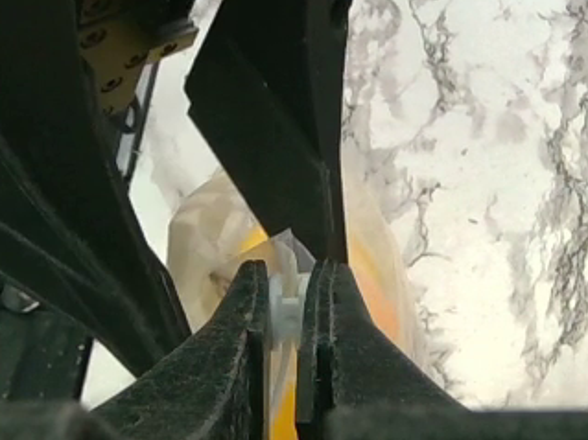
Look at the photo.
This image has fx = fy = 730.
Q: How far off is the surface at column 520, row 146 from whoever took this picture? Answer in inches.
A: 19.6 in
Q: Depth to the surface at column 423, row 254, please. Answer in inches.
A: 18.4 in
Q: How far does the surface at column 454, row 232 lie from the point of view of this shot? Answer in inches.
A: 18.6 in
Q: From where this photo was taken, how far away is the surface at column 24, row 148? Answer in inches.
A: 4.9 in
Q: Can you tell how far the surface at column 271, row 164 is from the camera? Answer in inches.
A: 7.4 in
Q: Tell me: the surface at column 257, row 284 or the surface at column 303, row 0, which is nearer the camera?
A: the surface at column 257, row 284
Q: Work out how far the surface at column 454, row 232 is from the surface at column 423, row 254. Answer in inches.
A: 1.0 in
